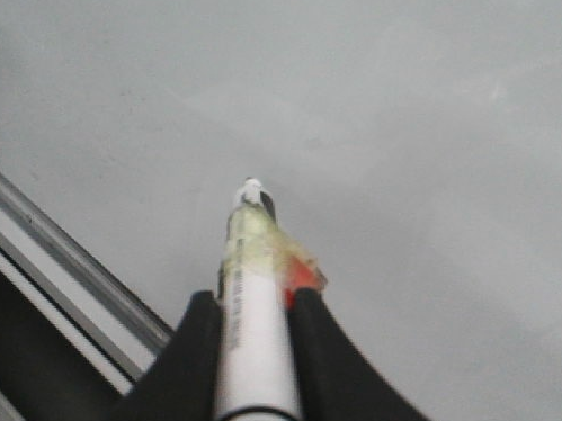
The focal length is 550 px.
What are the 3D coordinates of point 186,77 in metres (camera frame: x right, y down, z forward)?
(-0.040, -0.056, 0.230)

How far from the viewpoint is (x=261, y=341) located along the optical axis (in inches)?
3.82

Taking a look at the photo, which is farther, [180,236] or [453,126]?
[180,236]

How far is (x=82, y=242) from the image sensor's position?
13.59 inches

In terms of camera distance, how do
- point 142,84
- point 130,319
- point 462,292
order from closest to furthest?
1. point 462,292
2. point 142,84
3. point 130,319

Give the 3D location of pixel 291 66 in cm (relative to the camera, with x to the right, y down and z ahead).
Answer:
(0.4, -5.2, 19.8)

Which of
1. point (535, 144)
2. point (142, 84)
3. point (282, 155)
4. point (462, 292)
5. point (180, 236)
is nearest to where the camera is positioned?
point (535, 144)

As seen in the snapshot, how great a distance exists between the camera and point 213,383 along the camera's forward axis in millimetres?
85

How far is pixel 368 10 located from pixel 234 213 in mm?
77

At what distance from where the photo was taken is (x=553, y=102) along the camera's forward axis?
155 mm

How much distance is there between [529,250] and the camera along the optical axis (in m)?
0.176

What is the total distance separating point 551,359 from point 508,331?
0.015 m

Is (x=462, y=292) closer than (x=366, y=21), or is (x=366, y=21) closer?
(x=366, y=21)

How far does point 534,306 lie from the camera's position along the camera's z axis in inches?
7.22

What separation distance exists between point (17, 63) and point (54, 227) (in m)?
0.109

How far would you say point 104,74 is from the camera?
0.855 ft

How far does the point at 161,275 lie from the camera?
0.305 metres

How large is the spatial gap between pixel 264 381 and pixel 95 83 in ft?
0.723

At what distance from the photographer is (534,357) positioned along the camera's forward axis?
0.191 m

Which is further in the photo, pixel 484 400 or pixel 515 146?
pixel 484 400

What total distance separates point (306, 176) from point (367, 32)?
61 millimetres

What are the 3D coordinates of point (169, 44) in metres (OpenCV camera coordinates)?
(-0.047, -0.070, 0.228)

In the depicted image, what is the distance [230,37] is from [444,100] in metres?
0.085
